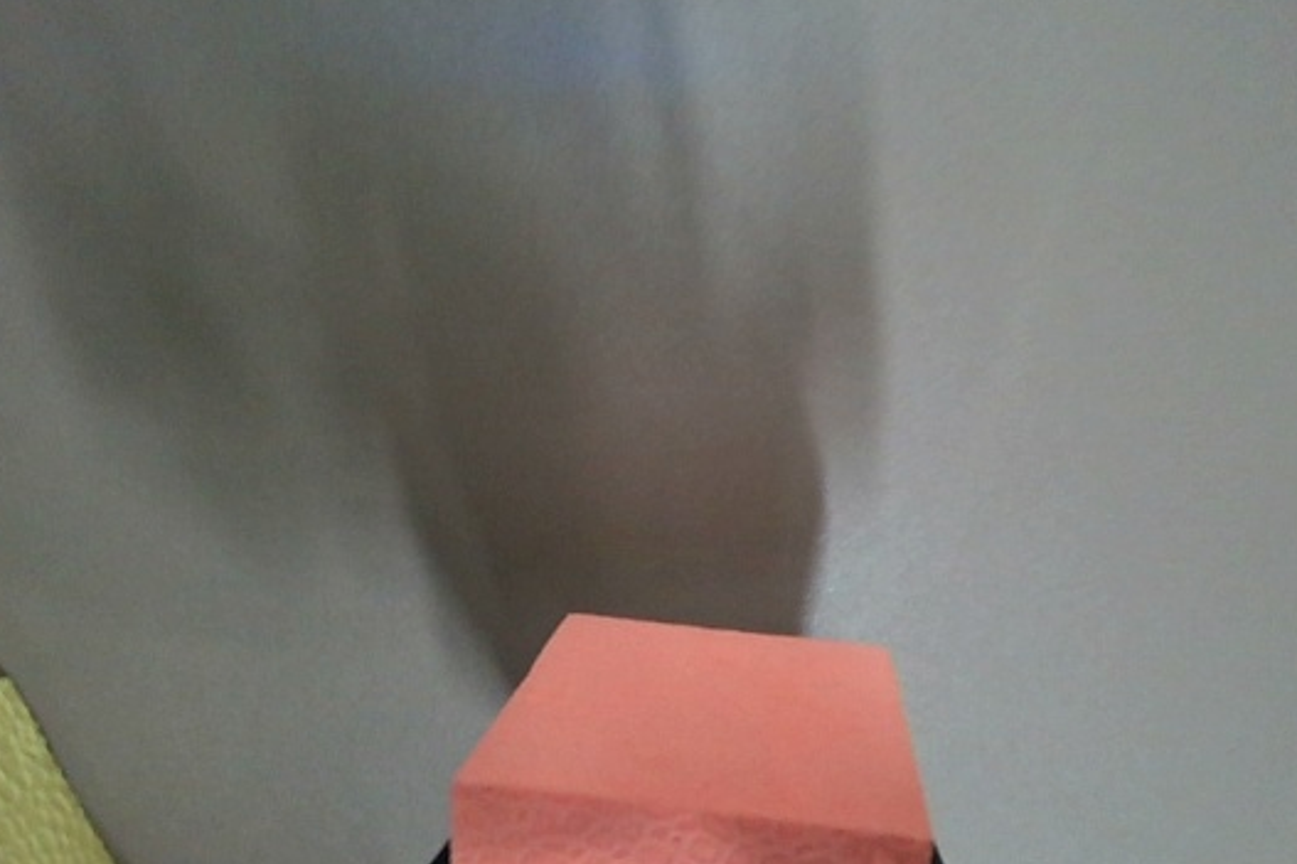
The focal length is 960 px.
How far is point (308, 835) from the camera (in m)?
0.21
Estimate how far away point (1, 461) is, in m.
0.17
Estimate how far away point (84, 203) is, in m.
0.16
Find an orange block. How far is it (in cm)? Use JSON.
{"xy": [695, 845], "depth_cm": 11.6}
